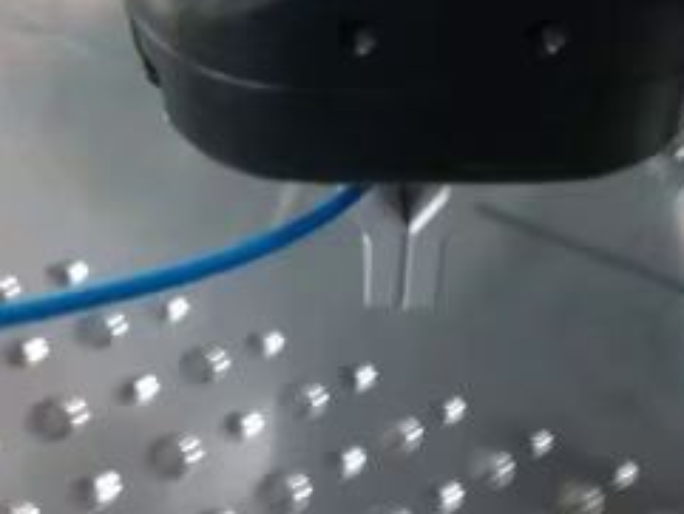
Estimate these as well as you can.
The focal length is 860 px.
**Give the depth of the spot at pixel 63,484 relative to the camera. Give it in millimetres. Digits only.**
135

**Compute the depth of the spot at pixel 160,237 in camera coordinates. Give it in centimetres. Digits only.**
18

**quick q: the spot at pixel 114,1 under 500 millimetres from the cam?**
yes

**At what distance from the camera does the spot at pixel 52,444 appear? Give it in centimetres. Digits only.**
14

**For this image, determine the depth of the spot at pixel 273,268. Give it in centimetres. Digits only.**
18

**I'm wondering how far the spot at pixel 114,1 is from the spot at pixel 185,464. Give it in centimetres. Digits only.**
14

